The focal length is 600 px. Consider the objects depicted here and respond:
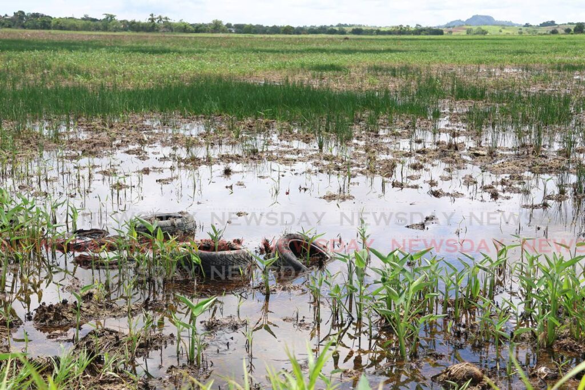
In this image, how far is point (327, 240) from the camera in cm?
591

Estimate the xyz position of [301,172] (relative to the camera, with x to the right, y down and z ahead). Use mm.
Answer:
(128, -322, 8633)

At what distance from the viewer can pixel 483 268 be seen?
4.09 metres

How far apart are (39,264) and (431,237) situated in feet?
12.0

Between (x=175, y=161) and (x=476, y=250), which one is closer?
(x=476, y=250)

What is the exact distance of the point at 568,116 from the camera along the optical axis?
12.0 meters

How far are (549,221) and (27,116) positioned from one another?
10283 mm

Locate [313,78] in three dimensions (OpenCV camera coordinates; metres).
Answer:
(0.71, -3.95, 20.25)

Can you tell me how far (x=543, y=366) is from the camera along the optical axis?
355 cm

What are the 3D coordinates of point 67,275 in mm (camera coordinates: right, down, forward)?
(-1916, 685, 5078)

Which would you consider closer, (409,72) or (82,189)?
(82,189)

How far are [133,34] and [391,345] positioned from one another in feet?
255

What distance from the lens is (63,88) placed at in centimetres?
1608

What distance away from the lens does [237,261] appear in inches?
198

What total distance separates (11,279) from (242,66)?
2137 cm

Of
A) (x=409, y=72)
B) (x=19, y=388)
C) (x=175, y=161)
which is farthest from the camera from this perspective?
(x=409, y=72)

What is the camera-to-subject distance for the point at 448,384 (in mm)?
3357

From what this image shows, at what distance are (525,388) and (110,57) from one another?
29158 mm

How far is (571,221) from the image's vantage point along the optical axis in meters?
6.34

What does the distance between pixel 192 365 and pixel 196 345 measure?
0.32 m

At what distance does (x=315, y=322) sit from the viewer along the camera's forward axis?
4191mm

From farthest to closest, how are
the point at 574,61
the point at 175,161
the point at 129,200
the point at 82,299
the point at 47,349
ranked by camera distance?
the point at 574,61 → the point at 175,161 → the point at 129,200 → the point at 82,299 → the point at 47,349

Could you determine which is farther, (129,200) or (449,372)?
(129,200)
